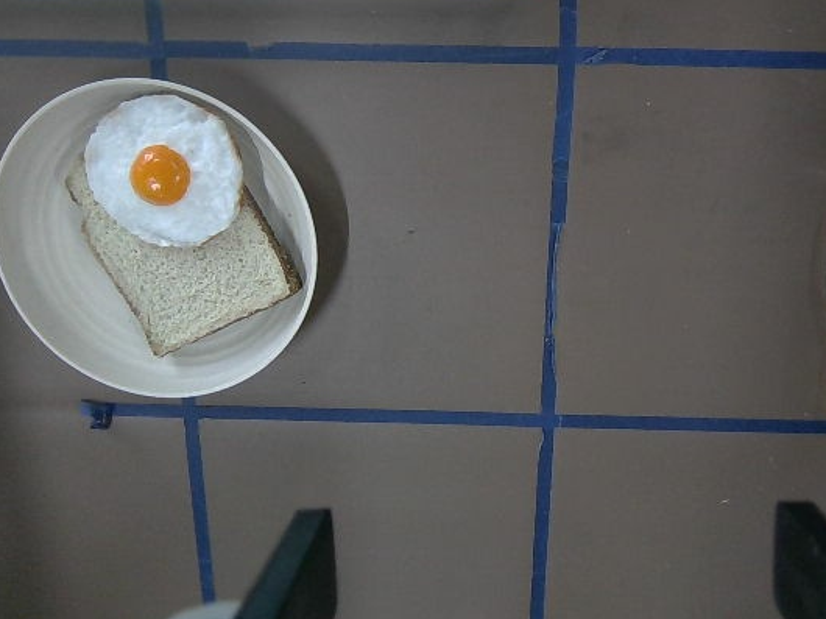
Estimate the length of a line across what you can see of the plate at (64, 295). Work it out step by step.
Real size ≈ 19.9 cm
Edge pixels: (155, 81), (155, 396)
Apparent size = 396 - 81 = 315 px
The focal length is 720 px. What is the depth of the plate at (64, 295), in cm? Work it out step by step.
Distance = focal length * real size / apparent size = 720 * 19.9 / 315 = 45.5 cm
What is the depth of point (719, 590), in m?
0.526
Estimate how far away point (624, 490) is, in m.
0.505
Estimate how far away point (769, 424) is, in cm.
49.0
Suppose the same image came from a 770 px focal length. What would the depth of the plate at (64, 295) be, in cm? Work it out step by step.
Distance = focal length * real size / apparent size = 770 * 19.9 / 315 = 48.6 cm
